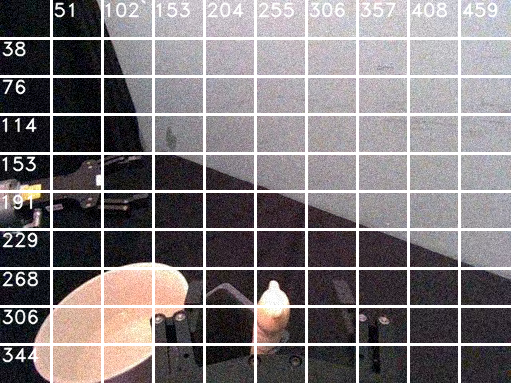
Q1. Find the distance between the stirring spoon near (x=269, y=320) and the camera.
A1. 15.0 cm

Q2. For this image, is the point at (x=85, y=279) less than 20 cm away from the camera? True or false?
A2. false

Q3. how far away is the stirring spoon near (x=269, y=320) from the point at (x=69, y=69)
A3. 99.1 cm

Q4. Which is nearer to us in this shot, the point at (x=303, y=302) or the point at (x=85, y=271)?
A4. the point at (x=303, y=302)

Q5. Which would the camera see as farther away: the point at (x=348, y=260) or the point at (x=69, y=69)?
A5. the point at (x=69, y=69)

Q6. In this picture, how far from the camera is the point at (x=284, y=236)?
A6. 46.1 cm

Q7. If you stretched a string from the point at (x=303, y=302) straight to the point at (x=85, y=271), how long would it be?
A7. 31.3 cm

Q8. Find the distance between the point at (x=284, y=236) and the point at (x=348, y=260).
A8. 10.1 cm

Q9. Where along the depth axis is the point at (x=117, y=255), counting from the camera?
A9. 47.6 cm

